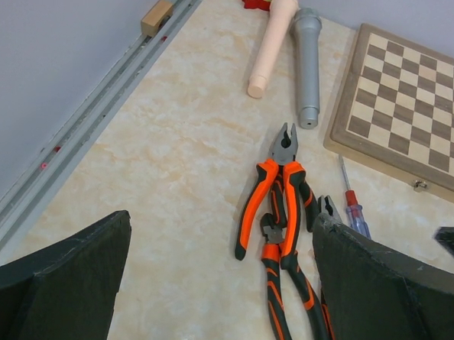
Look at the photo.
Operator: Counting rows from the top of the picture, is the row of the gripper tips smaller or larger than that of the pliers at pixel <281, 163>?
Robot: larger
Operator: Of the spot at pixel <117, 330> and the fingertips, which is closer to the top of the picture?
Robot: the fingertips
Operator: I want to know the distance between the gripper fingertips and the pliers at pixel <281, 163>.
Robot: 28 cm
